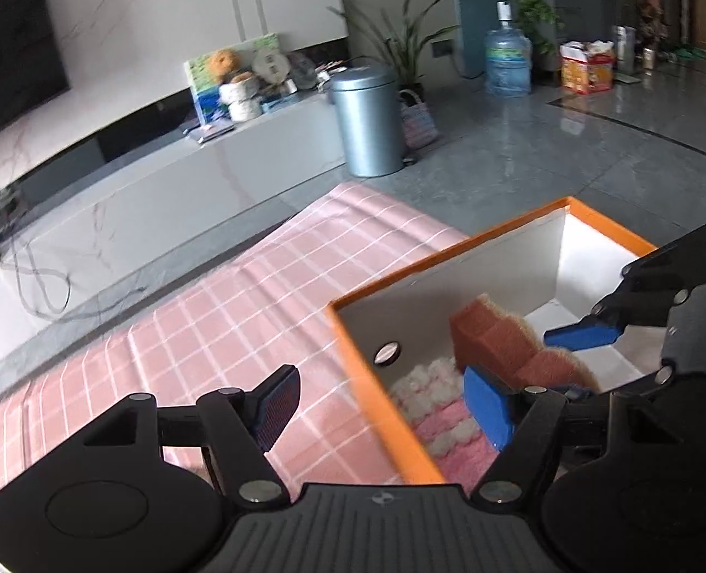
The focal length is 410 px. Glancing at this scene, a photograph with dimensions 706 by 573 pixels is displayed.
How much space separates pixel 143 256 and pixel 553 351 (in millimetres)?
1426

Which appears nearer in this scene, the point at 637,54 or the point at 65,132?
the point at 65,132

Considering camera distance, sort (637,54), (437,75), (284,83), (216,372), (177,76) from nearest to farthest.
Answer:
(216,372)
(177,76)
(284,83)
(437,75)
(637,54)

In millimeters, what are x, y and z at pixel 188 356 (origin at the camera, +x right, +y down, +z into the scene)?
(-167, 71, 385)

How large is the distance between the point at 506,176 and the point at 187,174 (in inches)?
44.88

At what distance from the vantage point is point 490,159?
4.904 ft

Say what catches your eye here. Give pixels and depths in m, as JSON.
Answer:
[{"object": "pink checked tablecloth", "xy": [215, 325], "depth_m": 0.411}]

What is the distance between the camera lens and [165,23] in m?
1.175

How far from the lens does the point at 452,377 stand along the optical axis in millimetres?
265

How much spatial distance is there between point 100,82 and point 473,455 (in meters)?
1.612

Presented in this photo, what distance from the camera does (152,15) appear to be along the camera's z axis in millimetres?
1130

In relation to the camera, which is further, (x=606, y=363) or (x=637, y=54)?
(x=637, y=54)

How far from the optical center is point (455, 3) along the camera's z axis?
180.4cm

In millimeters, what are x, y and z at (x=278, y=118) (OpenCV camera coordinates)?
(-281, -612, 1390)

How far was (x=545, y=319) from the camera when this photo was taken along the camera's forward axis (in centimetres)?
33.3

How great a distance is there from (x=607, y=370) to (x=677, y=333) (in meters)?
0.181

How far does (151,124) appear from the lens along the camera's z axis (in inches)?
53.57

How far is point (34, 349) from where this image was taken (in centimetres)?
112.3
